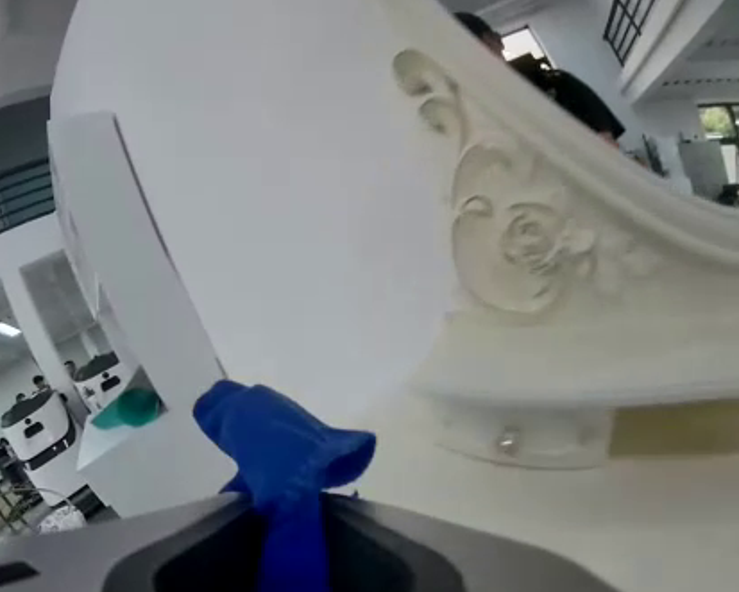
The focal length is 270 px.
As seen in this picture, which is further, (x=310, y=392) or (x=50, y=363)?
(x=50, y=363)

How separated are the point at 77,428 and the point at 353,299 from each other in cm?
242.4

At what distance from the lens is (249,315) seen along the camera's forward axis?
63.2 centimetres

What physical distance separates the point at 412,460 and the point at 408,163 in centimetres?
34.7

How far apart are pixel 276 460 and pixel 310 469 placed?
14mm

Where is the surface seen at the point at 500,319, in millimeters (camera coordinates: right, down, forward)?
(149, 22, 309)

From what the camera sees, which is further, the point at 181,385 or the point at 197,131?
the point at 181,385

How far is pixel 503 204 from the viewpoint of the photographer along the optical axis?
27.6 centimetres

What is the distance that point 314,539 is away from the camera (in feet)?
0.215

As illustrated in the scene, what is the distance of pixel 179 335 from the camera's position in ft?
2.435

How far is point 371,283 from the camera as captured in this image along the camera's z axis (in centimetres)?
42.5

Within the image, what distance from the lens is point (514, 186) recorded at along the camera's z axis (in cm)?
26.6

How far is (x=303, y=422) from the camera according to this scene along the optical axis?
0.312ft

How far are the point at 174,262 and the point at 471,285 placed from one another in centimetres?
89.1

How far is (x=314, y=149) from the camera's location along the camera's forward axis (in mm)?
394

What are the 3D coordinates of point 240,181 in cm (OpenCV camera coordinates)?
(-23.8, -23.6, 49.0)

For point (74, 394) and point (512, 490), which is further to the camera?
point (74, 394)

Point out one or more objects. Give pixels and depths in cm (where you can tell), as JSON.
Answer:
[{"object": "cloth", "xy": [287, 489], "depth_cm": 7.1}, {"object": "tabletop", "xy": [718, 526]}]
